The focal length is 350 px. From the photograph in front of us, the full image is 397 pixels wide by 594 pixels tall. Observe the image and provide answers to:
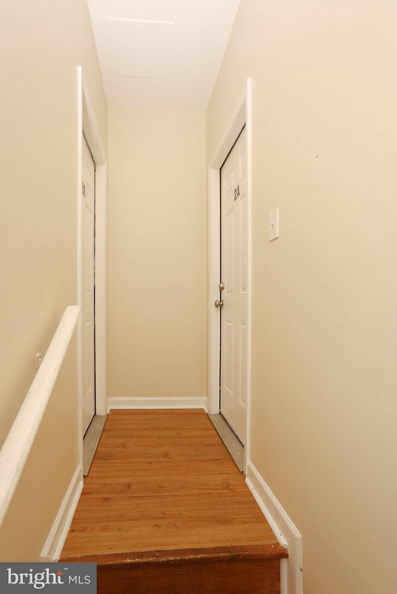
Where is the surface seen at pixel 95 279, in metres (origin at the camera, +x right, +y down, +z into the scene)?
(-0.81, -0.14, 2.79)

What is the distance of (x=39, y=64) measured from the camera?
1.16 m

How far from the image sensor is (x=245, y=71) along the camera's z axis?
1.90m

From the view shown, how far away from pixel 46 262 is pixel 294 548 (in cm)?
130

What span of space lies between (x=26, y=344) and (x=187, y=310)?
2.12 metres

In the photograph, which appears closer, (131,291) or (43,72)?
(43,72)

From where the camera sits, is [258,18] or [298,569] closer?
[298,569]

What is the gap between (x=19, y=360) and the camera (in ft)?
3.17

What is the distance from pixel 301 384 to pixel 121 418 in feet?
6.36

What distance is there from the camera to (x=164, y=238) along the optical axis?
3.09m

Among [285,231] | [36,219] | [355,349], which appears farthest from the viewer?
[285,231]

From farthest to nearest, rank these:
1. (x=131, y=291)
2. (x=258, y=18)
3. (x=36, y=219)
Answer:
(x=131, y=291), (x=258, y=18), (x=36, y=219)

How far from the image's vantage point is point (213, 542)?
4.31 feet

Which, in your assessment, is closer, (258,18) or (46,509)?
(46,509)

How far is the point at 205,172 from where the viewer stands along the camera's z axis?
315 cm

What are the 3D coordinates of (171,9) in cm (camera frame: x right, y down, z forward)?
(-16, -167, 206)

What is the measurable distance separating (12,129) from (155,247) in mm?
2161

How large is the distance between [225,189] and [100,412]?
200 centimetres

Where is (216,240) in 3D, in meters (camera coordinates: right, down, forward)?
(0.14, -0.46, 2.87)

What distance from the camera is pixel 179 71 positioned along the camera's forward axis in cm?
262

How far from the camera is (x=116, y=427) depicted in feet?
8.30

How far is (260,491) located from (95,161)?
2529mm

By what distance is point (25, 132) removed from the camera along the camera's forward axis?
1.03 m
